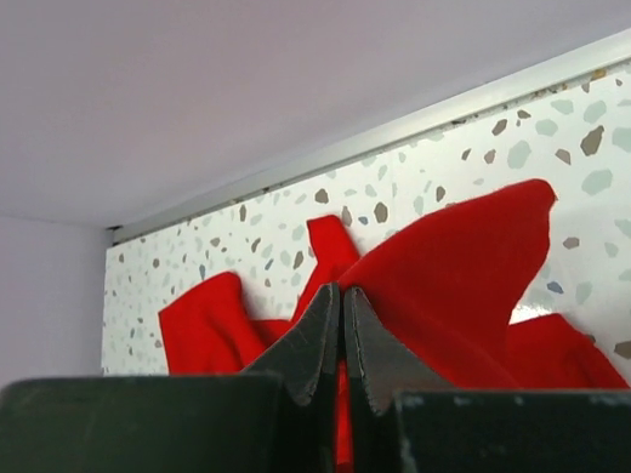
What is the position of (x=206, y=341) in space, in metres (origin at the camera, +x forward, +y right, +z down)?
(0.567, -0.126, 0.123)

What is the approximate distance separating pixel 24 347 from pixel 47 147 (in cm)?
40.9

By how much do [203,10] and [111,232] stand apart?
2.137 feet

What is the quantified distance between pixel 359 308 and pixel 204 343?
0.486 meters

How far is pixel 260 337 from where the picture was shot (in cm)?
50.4

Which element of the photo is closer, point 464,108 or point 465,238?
point 465,238

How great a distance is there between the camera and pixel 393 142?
0.422 metres

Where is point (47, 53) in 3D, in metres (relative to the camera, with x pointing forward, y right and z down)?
(0.331, -0.180, -0.123)

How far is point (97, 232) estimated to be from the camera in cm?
86.1

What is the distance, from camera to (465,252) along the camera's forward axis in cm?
17.2

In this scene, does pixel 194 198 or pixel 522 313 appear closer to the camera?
pixel 522 313

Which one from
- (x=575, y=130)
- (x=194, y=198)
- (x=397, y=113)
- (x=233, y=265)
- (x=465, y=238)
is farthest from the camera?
(x=194, y=198)

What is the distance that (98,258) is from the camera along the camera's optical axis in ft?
2.805

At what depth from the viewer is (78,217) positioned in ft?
2.539

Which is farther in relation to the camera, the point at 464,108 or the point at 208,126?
the point at 208,126

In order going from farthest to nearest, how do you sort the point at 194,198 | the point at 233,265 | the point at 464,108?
the point at 194,198 > the point at 233,265 > the point at 464,108

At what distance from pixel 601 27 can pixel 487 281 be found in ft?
0.765

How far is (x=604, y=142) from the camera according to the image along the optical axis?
0.298 m

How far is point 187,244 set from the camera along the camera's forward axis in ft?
2.123

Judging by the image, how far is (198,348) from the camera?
1.903 ft

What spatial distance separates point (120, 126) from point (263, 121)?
131 millimetres

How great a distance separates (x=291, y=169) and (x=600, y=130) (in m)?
0.305

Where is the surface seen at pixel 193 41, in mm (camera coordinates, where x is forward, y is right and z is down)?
(320, -80, -129)
